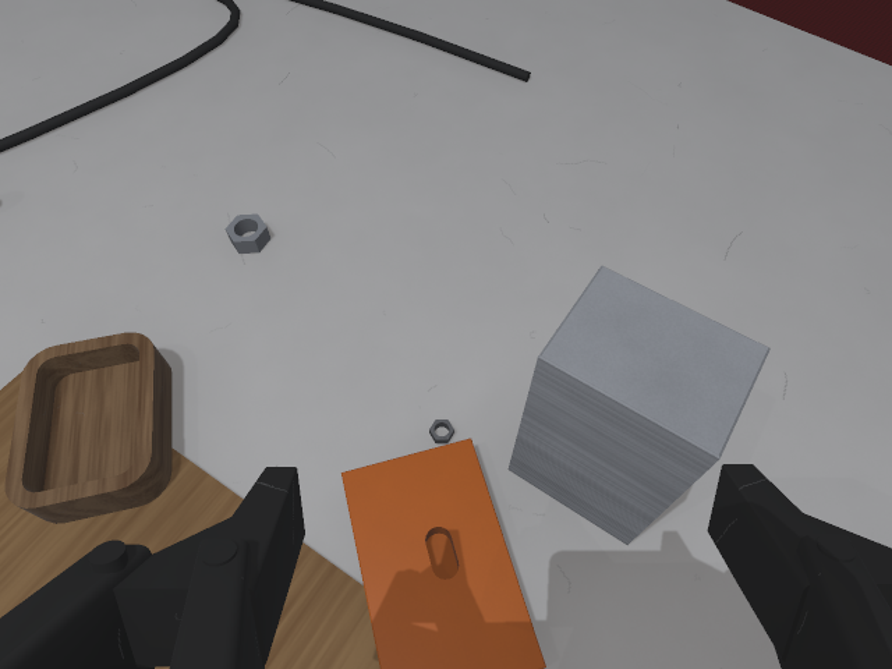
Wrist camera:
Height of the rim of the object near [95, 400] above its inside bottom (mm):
15
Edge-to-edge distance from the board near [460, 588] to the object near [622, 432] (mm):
13
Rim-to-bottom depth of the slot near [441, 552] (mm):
10
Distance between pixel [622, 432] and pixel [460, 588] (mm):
89
